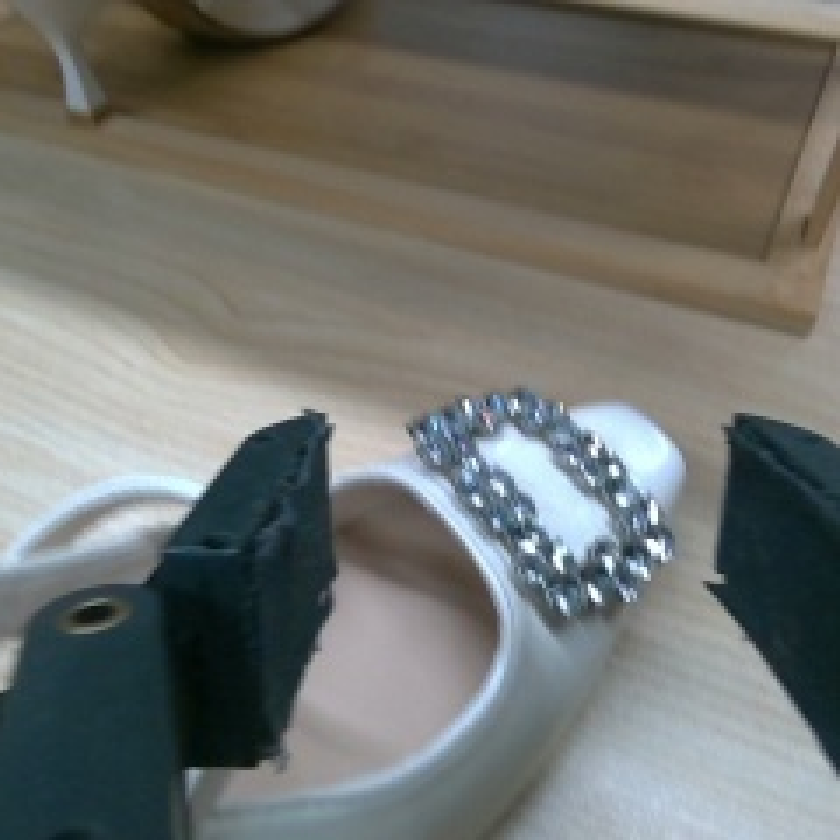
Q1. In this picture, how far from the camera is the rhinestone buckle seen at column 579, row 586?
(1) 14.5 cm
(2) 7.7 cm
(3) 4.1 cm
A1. (1) 14.5 cm

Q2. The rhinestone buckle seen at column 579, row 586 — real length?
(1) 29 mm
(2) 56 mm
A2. (2) 56 mm

